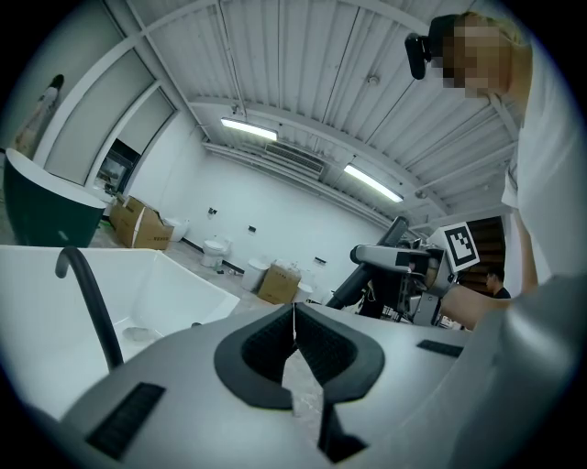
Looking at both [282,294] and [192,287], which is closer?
[192,287]

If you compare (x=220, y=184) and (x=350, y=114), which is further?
(x=220, y=184)

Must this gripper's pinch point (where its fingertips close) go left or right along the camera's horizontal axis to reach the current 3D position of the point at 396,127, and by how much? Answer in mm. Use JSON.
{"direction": "right", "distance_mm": 1337}

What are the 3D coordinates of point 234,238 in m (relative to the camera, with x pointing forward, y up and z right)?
(3.230, -0.082, -1.453)

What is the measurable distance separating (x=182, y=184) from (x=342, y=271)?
4725 millimetres

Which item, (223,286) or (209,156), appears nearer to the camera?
(223,286)

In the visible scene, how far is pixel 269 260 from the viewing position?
3.268 meters

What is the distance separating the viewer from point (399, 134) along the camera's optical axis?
1.346m

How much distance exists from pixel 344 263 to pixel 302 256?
111.9 centimetres

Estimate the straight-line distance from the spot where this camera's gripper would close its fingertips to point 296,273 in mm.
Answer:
2543

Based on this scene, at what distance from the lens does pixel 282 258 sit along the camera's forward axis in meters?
3.294

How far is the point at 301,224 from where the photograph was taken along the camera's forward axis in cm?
336.8

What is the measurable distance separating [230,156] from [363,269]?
165.44 inches

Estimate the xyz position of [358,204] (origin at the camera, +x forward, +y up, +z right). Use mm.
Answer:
(3065, 726, 1521)

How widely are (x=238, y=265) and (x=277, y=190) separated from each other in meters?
2.070

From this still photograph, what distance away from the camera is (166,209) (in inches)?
104.95

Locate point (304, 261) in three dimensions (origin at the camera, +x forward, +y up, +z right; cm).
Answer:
(333.2, -64.3, 27.1)

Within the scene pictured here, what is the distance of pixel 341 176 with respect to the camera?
2911 mm

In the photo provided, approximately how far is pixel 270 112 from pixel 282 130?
527mm

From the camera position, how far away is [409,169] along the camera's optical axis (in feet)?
5.739

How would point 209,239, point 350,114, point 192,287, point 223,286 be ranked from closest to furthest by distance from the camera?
point 192,287, point 350,114, point 223,286, point 209,239

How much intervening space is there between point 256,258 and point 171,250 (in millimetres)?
1860

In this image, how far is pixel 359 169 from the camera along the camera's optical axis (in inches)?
78.47

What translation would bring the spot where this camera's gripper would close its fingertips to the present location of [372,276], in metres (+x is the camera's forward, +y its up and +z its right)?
(0.085, -0.011, 0.115)

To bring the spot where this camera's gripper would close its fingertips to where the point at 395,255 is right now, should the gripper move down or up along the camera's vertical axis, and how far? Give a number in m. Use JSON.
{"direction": "up", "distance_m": 0.026}

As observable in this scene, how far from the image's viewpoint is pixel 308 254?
3.349 metres

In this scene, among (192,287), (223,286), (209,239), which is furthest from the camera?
(209,239)
